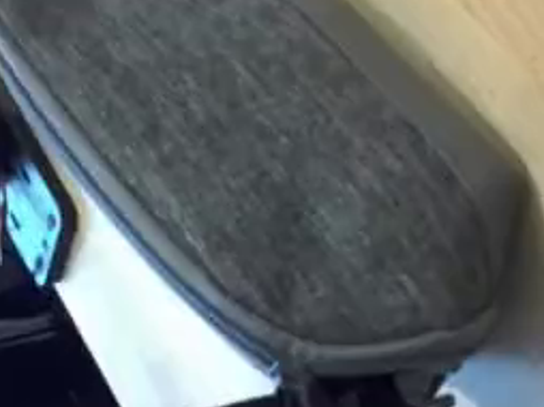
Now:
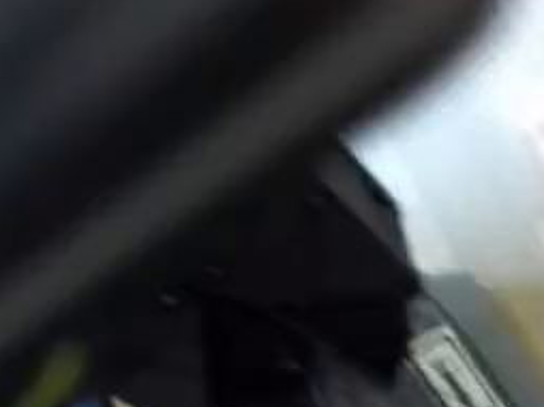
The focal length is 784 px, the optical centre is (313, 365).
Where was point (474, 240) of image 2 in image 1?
out of view
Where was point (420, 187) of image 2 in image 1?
out of view
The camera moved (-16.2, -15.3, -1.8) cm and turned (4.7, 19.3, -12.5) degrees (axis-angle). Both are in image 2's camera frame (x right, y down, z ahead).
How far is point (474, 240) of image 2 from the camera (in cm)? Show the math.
In image 1: out of view, so can't triangulate
Depth by eye ~ 30.1 cm
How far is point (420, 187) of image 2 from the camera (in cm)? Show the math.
In image 1: out of view, so can't triangulate
Depth by eye ~ 31.2 cm
